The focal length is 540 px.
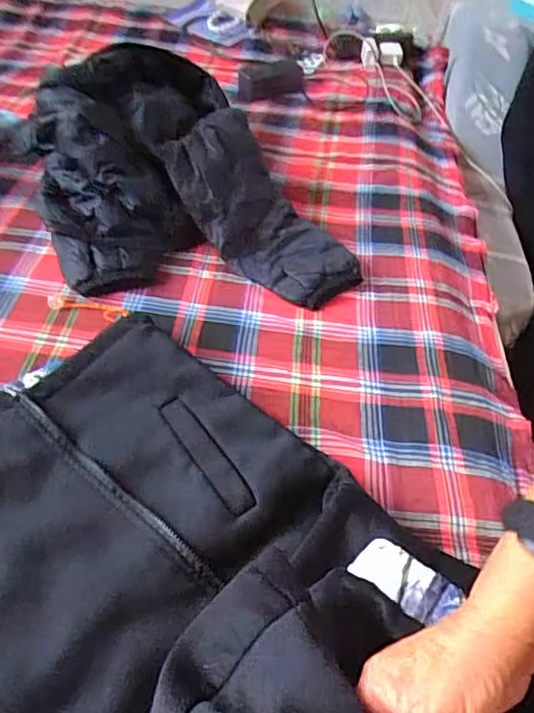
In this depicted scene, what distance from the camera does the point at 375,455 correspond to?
1.737ft

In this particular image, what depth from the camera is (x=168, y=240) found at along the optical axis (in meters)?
0.69

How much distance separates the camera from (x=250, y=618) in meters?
0.33

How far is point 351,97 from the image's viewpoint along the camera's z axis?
3.479 feet

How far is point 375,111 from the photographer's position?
1033mm

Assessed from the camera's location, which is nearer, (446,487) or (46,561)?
(46,561)

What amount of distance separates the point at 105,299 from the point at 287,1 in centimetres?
99.6

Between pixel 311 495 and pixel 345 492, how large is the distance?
0.03 metres

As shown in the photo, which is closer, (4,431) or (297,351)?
(4,431)

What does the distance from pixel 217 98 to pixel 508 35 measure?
2.171ft

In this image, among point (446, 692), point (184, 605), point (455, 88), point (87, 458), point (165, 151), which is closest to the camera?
point (446, 692)

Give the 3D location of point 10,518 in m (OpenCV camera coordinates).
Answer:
(-0.209, 0.132, 0.438)

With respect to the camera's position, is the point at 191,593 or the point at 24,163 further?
the point at 24,163

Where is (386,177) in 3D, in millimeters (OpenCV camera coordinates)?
(193, -290, 870)

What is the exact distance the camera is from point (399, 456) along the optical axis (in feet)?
1.73

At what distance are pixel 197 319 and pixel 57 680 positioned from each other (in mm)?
389

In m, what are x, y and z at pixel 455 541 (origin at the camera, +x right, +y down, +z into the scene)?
(0.166, 0.163, 0.474)

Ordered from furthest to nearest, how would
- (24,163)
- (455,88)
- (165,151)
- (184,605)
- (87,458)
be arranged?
(455,88) → (24,163) → (165,151) → (87,458) → (184,605)

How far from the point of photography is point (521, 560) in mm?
306

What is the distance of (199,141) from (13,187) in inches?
10.90

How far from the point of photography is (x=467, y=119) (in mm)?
1073

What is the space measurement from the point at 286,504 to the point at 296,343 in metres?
0.22

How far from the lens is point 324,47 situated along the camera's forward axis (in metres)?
1.15
